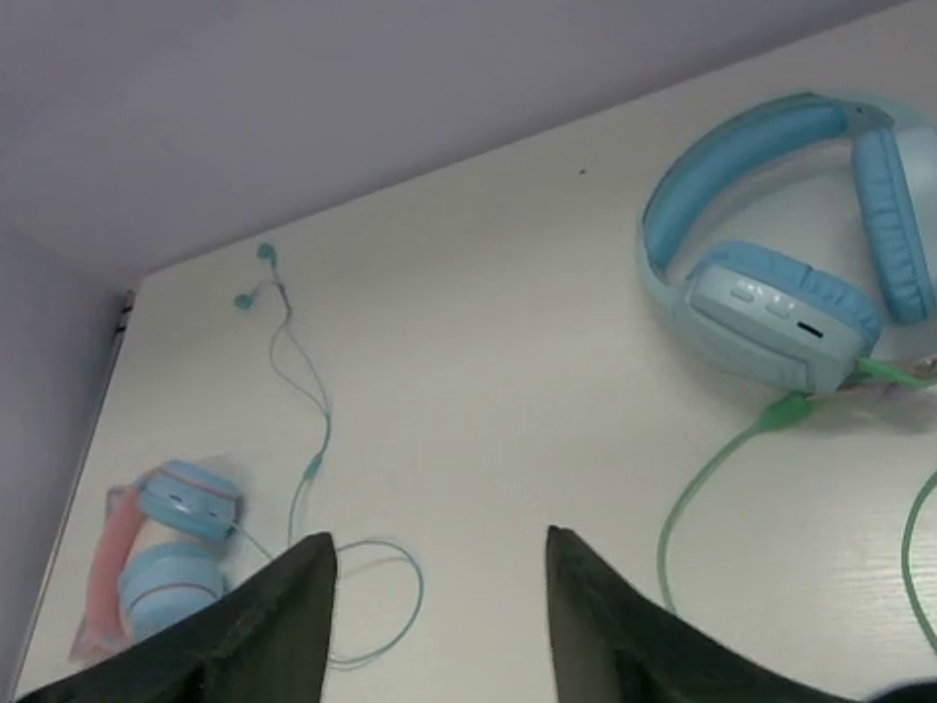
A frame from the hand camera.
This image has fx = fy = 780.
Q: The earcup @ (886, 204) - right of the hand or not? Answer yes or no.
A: yes
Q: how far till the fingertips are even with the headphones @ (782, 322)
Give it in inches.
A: 9.2 inches
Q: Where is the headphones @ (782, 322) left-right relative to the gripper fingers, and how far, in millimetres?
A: right 174 millimetres
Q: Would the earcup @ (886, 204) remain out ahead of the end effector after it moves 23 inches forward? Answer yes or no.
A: no
